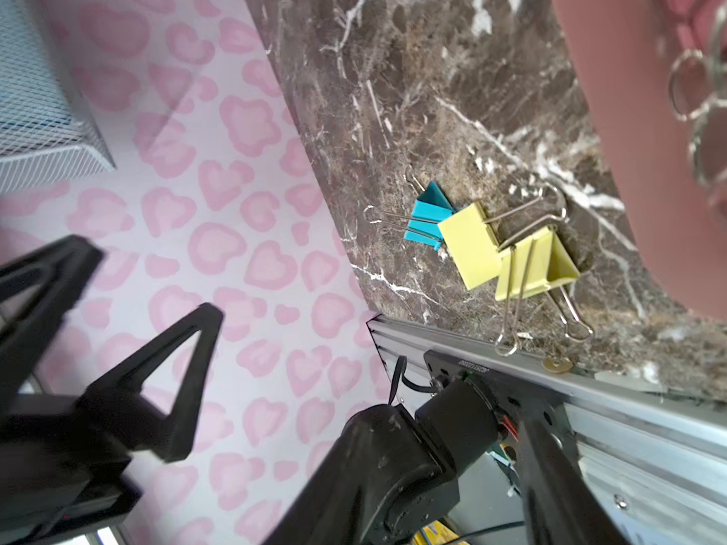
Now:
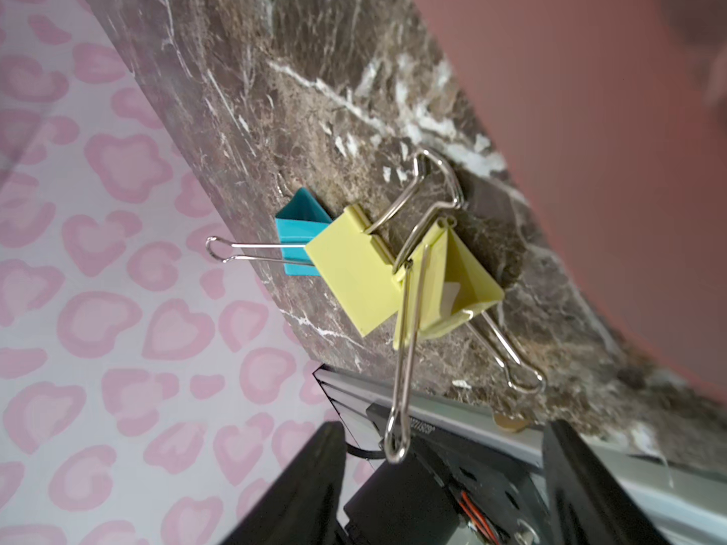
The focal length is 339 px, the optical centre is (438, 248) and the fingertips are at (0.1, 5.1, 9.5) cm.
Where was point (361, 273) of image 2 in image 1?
[474, 247]
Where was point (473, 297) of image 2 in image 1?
[557, 275]
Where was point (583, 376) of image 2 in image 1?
[619, 332]
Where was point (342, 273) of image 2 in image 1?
[461, 246]
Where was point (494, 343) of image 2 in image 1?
[562, 307]
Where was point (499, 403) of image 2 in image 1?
[553, 349]
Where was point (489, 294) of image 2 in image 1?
[571, 274]
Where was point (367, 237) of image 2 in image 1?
[483, 225]
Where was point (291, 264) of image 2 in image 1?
[411, 232]
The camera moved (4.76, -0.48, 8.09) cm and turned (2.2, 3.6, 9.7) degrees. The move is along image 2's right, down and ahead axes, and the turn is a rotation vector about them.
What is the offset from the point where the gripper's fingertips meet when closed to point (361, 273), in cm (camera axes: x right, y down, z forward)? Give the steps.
Match in image 1: (474, 247)
Lens distortion: small
With the camera's turn undone = (474, 247) rotated by (-2.2, -3.6, -9.7) degrees = (453, 256)
Disparity in x = 453 - 361 = 92 px
Pixels from centre = 453 - 438 = 15 px
Depth = (focal length * move right - pixels from centre * move ahead) / disparity = (339 * 4.76 - 15 * 8.09) / 92 = (1613.64 - 121.35) / 92 = 1492.29 / 92 = 16.2 cm
Right of the camera = (x - centre x) * depth / focal length = (361 - 438) * 16.2 / 339 = -3.7 cm
Down from the camera = (y - centre y) * depth / focal length = (273 - 248) * 16.2 / 339 = 1.2 cm
From the fingertips = (right, down, depth) - fingertips = (-3.7, 1.2, 16.2) - (0.1, 5.1, 9.5) = (-3.8, -3.9, 6.7) cm
Between the fingers? no
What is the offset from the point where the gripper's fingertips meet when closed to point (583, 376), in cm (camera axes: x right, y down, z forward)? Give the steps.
Match in image 1: (619, 332)
Lens distortion: small
With the camera's turn undone = (619, 332) rotated by (-2.2, -3.6, -9.7) degrees = (606, 314)
Disparity in y = 314 - 376 = -62 px
Pixels from centre = 314 - 248 = 66 px
Depth = (focal length * move down - pixels from centre * move ahead) / disparity = (339 * (-0.48) - 66 * 8.09) / (-62) = (-162.72 - 533.94) / (-62) = -696.66 / (-62) = 11.2 cm
Right of the camera ~ 4.8 cm
Down from the camera ~ 4.0 cm
From the fingertips = (right, down, depth) - fingertips = (4.8, 4.0, 11.2) - (0.1, 5.1, 9.5) = (4.7, -1.1, 1.7) cm
Between the fingers? no
